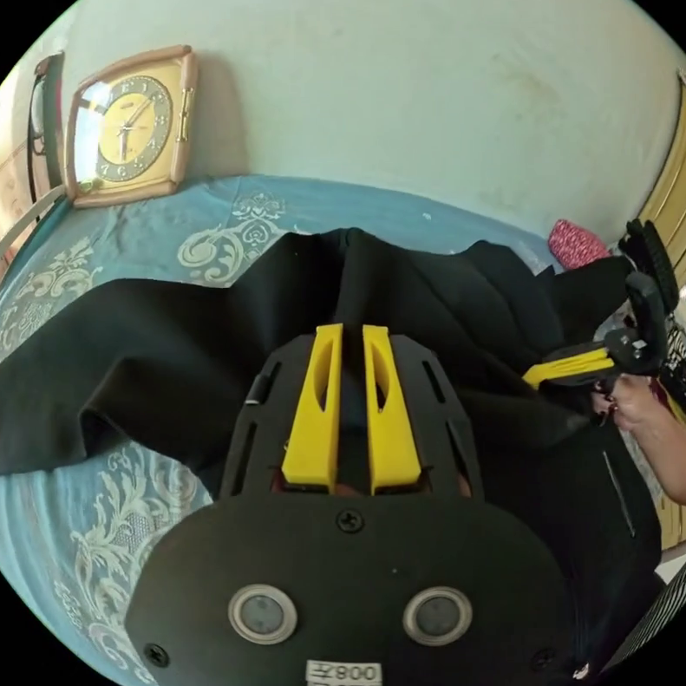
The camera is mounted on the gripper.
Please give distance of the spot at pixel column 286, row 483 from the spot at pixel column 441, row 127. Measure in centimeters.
78.2
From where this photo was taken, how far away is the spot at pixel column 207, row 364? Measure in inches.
7.7
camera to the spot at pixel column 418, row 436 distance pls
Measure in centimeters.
7.1
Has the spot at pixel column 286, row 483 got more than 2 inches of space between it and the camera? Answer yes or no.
Yes
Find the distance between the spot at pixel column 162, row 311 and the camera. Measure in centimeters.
20.8
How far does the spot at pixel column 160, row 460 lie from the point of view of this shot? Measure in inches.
6.6
